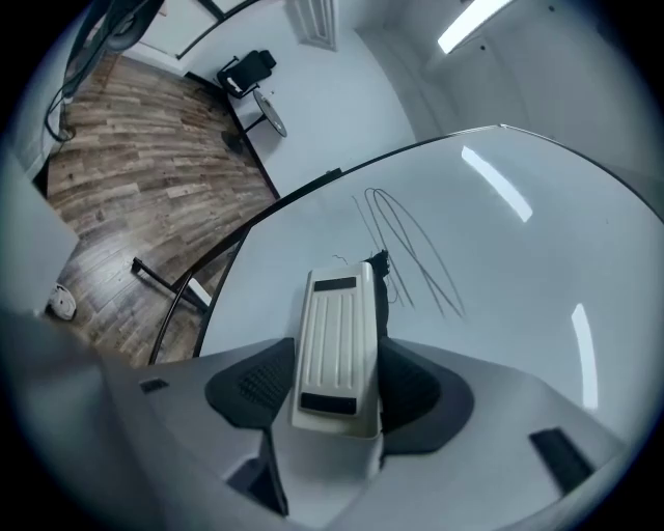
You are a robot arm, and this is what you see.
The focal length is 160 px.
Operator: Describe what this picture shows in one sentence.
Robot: A wide-angle view shows a gripper with black fingers holding a cream-colored ridged object over a white board with thin scribbled lines, in a room with a wood-look floor, a dark chair and a small round table.
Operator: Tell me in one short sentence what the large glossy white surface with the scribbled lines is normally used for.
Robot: It is normally used for writing or drawing with markers that can be wiped off.
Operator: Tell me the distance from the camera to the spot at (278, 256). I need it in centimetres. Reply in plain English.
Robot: Somewhere near 25.5 centimetres.
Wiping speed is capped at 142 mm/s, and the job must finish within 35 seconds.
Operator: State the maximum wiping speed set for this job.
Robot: The maximum wiping speed is 142 mm/s.
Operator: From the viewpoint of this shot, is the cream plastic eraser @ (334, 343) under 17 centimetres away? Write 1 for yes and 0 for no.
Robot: 1
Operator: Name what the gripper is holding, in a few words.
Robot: A cream ridged whiteboard eraser
